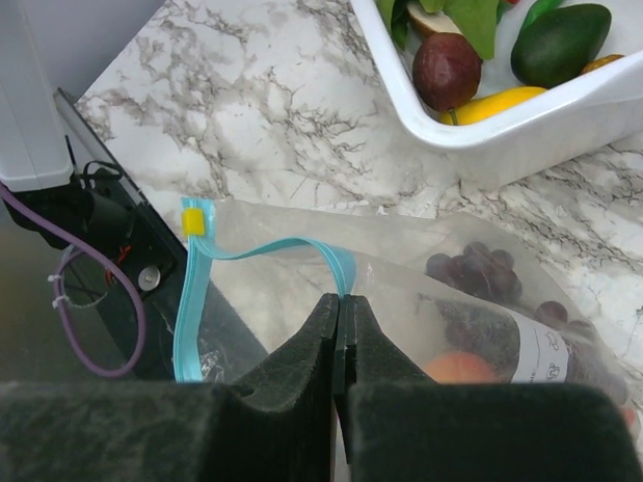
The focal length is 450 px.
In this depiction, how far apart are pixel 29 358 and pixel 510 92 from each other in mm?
612

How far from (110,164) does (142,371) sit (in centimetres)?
27.4

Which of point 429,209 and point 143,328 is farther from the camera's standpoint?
point 143,328

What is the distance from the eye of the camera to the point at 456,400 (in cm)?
3.2

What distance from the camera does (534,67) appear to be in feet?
1.175

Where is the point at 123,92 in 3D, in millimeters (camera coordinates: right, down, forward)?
(-272, -204, 650)

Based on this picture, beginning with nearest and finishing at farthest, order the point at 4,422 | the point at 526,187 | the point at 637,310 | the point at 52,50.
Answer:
the point at 4,422
the point at 637,310
the point at 526,187
the point at 52,50

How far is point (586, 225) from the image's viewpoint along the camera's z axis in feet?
1.151

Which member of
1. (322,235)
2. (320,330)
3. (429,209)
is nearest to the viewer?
(320,330)

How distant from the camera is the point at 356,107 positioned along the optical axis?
479 millimetres

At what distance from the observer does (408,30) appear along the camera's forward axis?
1.431 ft

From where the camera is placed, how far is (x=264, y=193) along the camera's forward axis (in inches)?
19.59

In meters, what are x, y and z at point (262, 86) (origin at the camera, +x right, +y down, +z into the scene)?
(-0.069, -0.183, 0.544)

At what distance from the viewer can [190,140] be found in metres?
0.568

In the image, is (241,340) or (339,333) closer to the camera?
(339,333)

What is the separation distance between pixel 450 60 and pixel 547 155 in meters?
0.105

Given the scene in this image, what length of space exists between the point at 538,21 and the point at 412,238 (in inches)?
8.38

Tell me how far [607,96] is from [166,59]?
0.560 metres

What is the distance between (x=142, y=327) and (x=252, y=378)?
452mm

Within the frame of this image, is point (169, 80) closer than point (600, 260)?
No

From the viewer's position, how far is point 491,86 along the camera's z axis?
16.06 inches

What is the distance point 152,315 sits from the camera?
512 millimetres

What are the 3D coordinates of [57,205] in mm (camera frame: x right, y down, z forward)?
(-248, -34, 450)
